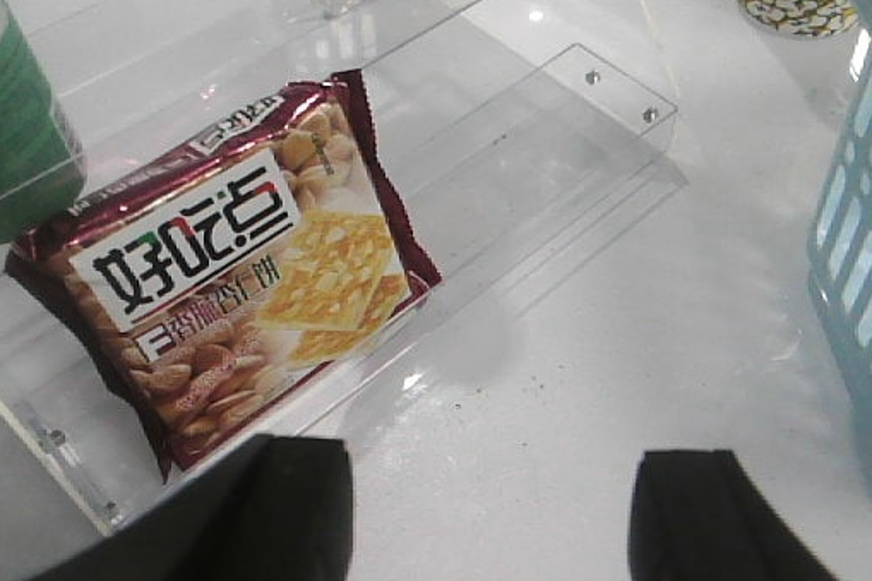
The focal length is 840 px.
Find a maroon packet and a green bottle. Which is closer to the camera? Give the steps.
Maroon packet: at (245, 259), depth ≈ 32.5 cm
Green bottle: at (16, 151), depth ≈ 29.4 cm
Comparison: 29.4 < 32.5
Answer: green bottle
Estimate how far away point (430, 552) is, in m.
0.354
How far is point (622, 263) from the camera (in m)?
0.444
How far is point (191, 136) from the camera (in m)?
0.322
